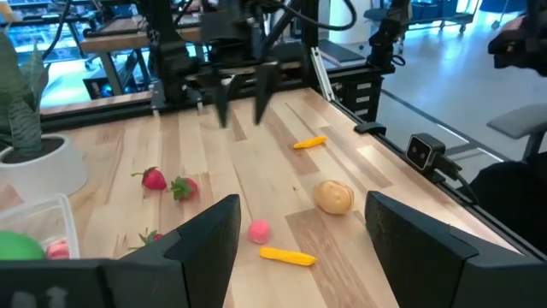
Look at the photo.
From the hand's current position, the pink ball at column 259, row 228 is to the left.
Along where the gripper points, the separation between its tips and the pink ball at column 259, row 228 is 19.3 cm.
